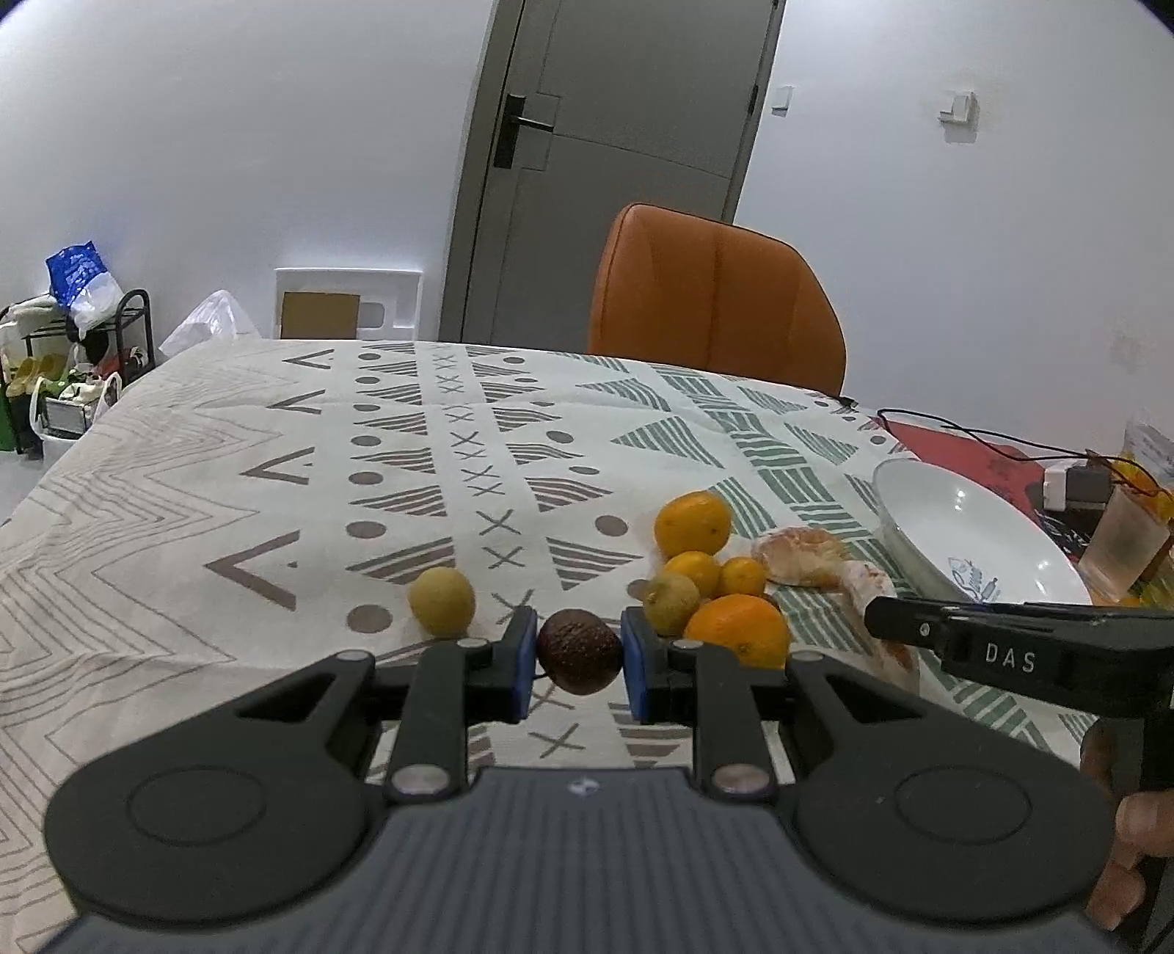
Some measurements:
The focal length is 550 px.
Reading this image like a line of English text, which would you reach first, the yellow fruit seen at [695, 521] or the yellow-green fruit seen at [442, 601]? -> The yellow-green fruit
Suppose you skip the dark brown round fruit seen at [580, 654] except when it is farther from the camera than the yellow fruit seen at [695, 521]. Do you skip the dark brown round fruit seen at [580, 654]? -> Yes
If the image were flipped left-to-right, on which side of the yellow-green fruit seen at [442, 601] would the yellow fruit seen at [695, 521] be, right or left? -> Left
